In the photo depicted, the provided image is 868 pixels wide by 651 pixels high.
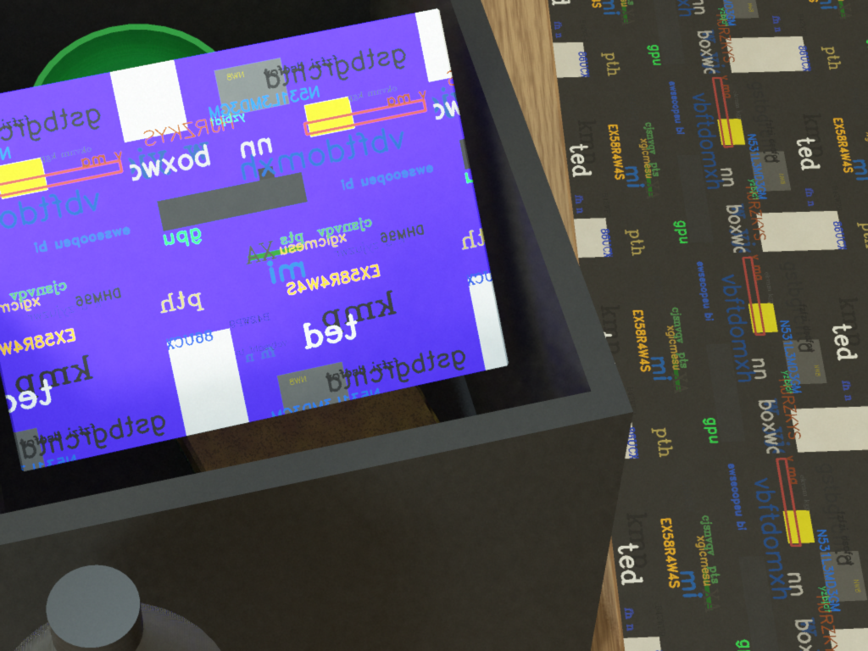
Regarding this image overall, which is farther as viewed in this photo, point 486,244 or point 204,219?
point 486,244

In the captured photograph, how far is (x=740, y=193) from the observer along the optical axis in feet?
8.09

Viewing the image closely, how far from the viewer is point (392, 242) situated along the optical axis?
3.233 feet

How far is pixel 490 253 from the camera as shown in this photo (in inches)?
41.93

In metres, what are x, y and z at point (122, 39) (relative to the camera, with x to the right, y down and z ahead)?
(-0.140, -0.129, 1.069)

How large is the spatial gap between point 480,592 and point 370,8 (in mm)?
371

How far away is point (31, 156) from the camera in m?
0.96

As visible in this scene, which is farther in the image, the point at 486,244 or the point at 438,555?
the point at 486,244

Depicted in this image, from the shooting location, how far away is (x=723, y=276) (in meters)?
2.40

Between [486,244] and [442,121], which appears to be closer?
[442,121]

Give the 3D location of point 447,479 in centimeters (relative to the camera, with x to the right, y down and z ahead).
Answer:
(0.5, 6.0, 92.5)

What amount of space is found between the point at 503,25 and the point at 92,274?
0.43 meters

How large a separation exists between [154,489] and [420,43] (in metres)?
0.22

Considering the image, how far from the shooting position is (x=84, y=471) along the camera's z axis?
115.1cm

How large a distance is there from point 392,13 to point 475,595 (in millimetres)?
324

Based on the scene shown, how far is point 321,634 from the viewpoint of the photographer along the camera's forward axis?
3.291ft

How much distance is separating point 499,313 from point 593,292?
132.2 cm

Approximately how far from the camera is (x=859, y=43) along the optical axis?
2.59 meters

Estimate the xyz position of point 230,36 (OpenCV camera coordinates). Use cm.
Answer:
(-10.6, -15.1, 123.6)

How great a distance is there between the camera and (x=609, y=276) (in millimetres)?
2398

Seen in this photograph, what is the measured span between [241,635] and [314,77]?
9.16 inches
